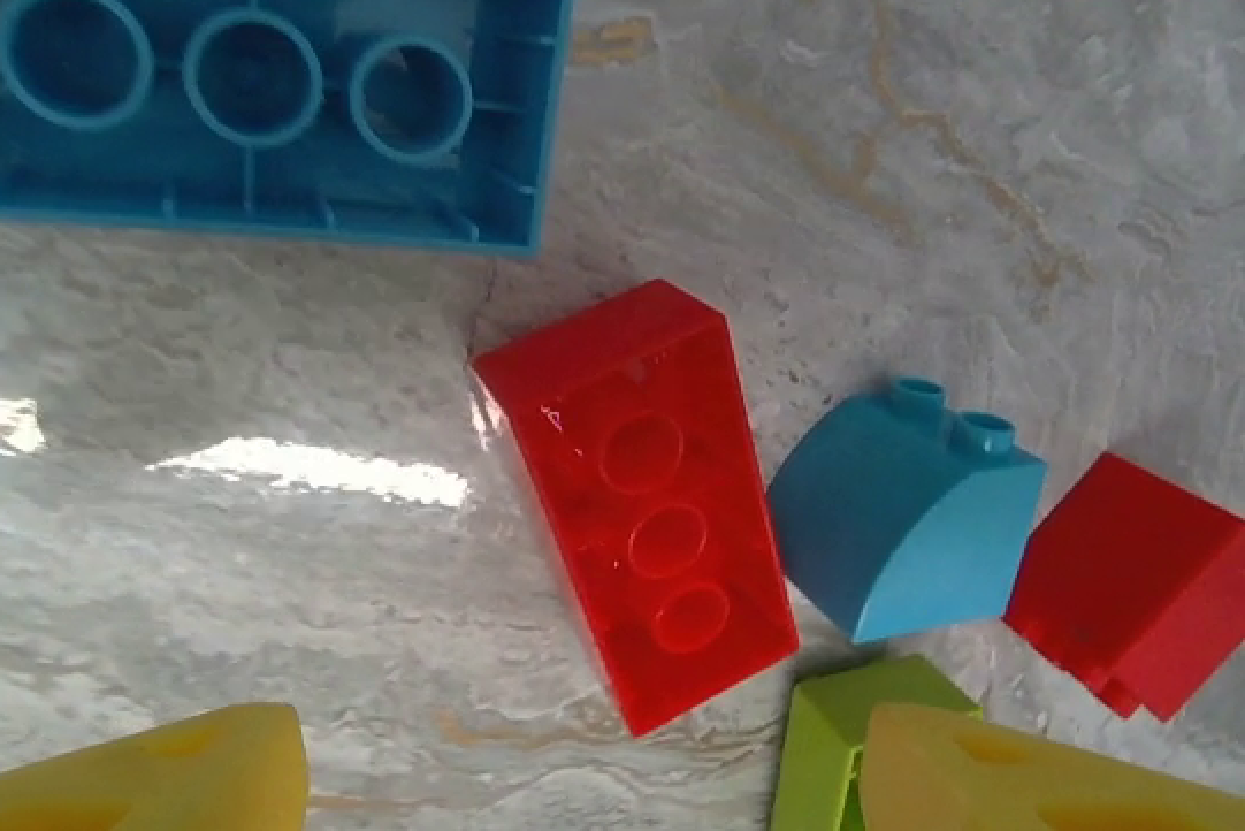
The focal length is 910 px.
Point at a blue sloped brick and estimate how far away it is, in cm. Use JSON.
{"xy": [900, 528], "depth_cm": 13.7}
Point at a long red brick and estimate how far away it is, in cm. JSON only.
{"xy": [647, 505], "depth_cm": 12.9}
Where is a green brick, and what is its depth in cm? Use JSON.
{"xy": [834, 827], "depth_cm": 17.5}
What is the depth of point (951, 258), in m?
0.158
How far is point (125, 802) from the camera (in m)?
0.069
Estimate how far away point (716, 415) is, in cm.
12.5
